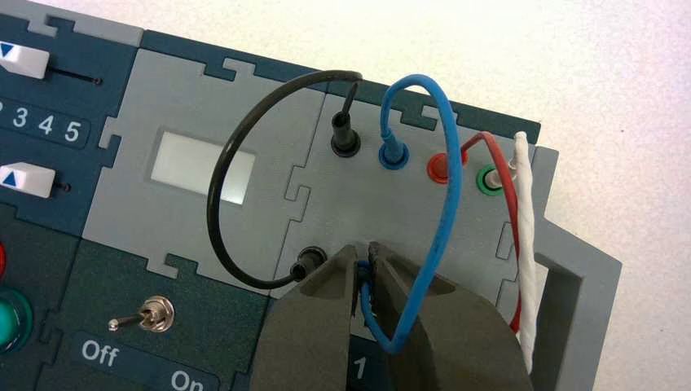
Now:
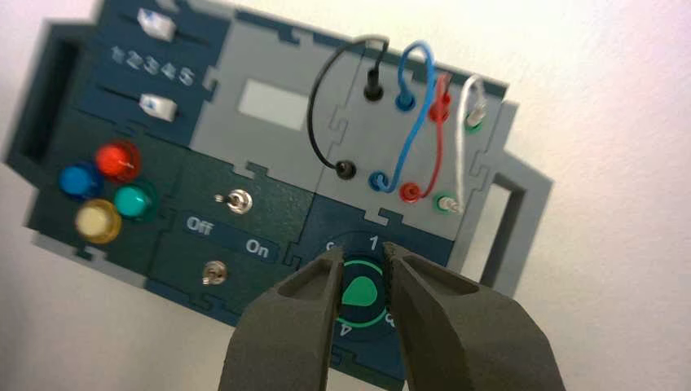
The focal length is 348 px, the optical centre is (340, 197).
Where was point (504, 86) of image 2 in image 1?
[532, 127]
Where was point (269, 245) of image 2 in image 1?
[205, 379]
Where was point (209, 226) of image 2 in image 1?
[115, 352]
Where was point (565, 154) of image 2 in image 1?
[602, 198]
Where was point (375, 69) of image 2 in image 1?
[345, 112]
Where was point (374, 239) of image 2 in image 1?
[360, 362]
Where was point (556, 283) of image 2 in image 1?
[606, 371]
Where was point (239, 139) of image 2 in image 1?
[154, 221]
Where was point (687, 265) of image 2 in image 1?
out of view
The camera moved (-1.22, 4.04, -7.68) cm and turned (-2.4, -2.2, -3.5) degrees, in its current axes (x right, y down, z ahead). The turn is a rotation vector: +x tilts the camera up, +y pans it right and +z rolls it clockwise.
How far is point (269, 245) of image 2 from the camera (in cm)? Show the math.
Same point in image 1: (205, 379)
Lens distortion: small
With the camera's turn undone = (205, 379) rotated by (2.4, 2.2, 3.5) degrees = (213, 351)
Parallax in y = 351 − 245 = 106 px
Pixels from centre = 351 − 197 = 154 px
Depth = (focal length × move down − pixels from centre × move ahead) ÷ parallax = (348 × 4.04 − 154 × (-7.68)) ÷ 106 = (1405.92 − (-1182.72)) ÷ 106 = 2588.64 ÷ 106 = 24.4 cm
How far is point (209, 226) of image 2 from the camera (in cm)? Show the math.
Same point in image 1: (115, 352)
Lens distortion: small
With the camera's turn undone = (115, 352) rotated by (2.4, 2.2, 3.5) degrees = (129, 318)
Parallax in y = 318 − 226 = 92 px
Pixels from centre = 318 − 197 = 121 px
Depth = (focal length × move down − pixels from centre × move ahead) ÷ parallax = (348 × 4.04 − 121 × (-7.68)) ÷ 92 = (1405.92 − (-929.28)) ÷ 92 = 2335.2 ÷ 92 = 25.4 cm
